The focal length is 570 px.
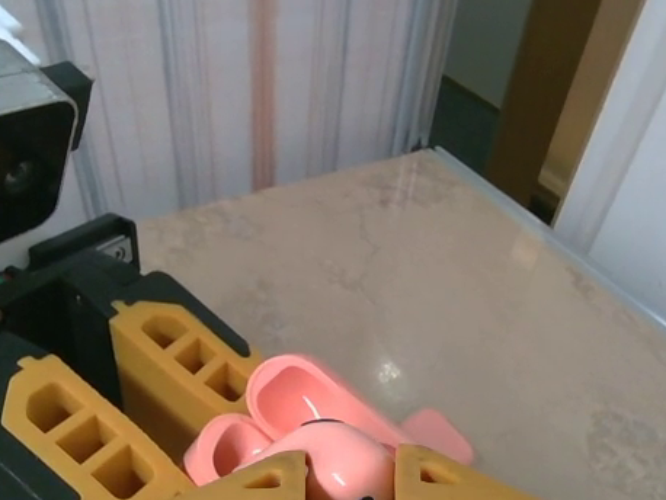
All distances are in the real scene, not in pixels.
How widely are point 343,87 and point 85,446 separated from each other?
0.727 metres

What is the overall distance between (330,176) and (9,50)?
66.1 centimetres

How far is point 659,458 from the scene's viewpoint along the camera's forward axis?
469mm

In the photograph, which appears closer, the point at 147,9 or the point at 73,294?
the point at 73,294

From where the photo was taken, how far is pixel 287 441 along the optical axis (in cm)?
9.4

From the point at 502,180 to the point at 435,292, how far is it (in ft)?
4.266

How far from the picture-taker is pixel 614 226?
731 mm

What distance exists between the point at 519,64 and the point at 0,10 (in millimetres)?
1674

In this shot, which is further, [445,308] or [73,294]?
[445,308]

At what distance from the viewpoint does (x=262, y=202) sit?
2.368ft

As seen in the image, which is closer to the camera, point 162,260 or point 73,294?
point 73,294

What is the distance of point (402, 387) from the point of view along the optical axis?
20.14 inches

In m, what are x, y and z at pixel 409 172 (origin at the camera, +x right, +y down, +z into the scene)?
(0.108, -0.109, 0.808)

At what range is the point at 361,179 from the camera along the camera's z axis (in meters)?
0.784

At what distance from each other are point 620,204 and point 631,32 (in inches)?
7.99

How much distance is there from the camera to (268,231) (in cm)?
67.7

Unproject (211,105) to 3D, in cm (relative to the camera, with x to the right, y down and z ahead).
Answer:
(-14.9, -17.7, 71.6)

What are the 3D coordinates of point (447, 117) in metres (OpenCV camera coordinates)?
(0.574, -0.665, 2.882)

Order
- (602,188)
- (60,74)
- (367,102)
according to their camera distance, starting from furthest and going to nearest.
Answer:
(367,102)
(602,188)
(60,74)

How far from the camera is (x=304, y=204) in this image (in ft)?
2.382

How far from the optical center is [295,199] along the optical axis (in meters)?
0.733

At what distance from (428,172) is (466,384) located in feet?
1.232

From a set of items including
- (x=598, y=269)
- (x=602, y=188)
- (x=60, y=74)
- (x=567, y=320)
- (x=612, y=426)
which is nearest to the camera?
(x=60, y=74)
